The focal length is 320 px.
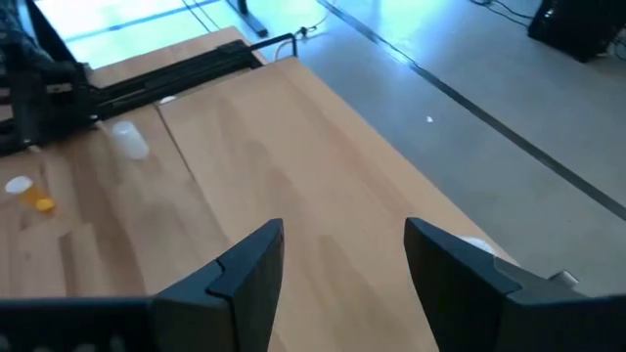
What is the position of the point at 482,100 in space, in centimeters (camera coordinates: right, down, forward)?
(96.7, -45.2, 187.3)

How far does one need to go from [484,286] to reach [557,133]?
2101 millimetres

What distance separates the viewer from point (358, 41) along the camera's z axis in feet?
7.359

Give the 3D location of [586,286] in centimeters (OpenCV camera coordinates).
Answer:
(104.4, 43.1, 122.8)

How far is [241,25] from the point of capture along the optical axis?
2.373m

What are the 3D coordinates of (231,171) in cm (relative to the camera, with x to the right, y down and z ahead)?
(-9.2, -0.5, 32.6)

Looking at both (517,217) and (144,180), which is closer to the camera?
(144,180)

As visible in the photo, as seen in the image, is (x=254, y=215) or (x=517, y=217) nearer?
(x=254, y=215)

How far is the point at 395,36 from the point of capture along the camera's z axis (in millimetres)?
2284

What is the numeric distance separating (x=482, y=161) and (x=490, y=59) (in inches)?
37.28

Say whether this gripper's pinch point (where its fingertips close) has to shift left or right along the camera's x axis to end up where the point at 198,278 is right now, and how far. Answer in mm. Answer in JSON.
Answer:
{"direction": "left", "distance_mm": 36}

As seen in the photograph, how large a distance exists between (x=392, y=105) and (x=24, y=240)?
1.715 meters

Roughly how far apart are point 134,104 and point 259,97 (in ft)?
1.140

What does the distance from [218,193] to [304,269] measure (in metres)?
0.116

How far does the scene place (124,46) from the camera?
2.209 m

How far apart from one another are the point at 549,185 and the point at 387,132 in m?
0.815

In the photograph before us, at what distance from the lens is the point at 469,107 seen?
72.33 inches

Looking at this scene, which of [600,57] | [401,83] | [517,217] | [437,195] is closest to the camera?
[437,195]

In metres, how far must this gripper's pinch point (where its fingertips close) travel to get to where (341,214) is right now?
0.186

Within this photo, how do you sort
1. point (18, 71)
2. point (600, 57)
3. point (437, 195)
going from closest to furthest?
point (437, 195)
point (18, 71)
point (600, 57)

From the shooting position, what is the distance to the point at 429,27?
7.720 ft

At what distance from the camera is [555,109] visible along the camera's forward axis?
72.27 inches

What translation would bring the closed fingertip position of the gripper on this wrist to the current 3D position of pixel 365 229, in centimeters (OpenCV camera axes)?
(3.0, 2.9, 17.6)

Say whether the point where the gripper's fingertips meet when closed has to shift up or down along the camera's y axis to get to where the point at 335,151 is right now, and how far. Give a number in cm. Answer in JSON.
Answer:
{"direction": "up", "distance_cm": 4.6}

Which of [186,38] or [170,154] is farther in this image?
[186,38]

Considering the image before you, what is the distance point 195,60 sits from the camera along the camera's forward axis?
66.9cm

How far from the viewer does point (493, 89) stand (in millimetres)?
1934
